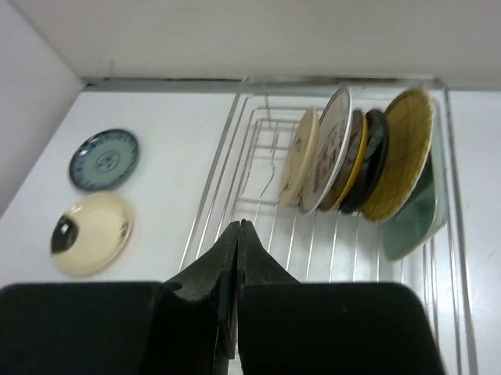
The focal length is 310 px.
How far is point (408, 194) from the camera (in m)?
0.32
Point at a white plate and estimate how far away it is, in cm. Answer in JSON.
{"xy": [333, 144], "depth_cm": 37.5}
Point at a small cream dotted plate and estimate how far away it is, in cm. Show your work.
Position in the image: (299, 160)
Endpoints: (285, 206), (313, 109)
Size in pixels = √((313 - 285)² + (206 - 109)²) = 101 px
Actual size ≈ 13.5 cm
Depth = focal length · actual size / size in pixels = 310 · 13.5 / 101 = 41.4 cm
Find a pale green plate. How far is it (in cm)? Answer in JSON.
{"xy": [419, 219], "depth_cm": 32.1}
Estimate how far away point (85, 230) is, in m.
0.55
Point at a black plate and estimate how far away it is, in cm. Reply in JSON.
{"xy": [377, 156], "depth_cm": 35.9}
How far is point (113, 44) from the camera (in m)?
0.67
